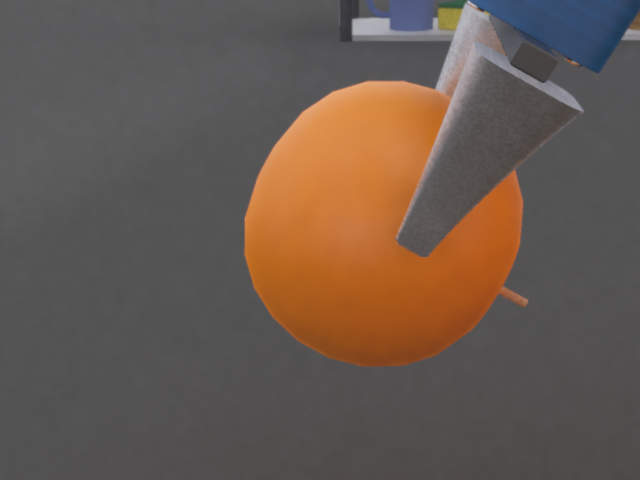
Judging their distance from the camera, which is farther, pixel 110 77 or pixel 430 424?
pixel 110 77

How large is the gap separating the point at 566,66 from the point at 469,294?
3.237 feet

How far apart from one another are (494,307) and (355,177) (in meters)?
0.265

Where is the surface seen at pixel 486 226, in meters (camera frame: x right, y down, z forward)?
(0.042, -0.003, 0.239)

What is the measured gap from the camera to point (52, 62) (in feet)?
4.125

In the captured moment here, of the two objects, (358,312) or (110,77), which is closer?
(358,312)

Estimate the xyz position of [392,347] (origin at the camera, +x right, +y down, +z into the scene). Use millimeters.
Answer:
(19, 28, 248)

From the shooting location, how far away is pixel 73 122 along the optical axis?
90.7 cm

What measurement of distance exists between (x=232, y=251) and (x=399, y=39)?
90.4cm

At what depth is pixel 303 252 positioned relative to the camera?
0.782 feet

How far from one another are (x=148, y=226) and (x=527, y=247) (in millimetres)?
241

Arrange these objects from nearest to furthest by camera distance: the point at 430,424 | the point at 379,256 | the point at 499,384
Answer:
the point at 379,256 < the point at 430,424 < the point at 499,384

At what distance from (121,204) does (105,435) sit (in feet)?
1.011

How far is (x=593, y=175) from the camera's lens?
0.707 m

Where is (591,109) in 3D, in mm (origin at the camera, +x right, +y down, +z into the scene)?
(268, -129, 926)

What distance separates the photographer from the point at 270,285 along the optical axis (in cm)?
25.1

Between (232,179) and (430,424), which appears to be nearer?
(430,424)

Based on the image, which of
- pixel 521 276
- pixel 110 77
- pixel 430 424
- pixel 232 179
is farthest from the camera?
pixel 110 77

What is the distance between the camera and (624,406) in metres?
0.386

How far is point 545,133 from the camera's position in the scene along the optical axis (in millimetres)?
194

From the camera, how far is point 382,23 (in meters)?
1.528

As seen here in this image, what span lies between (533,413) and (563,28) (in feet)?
0.680

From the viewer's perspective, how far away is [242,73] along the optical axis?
3.783ft
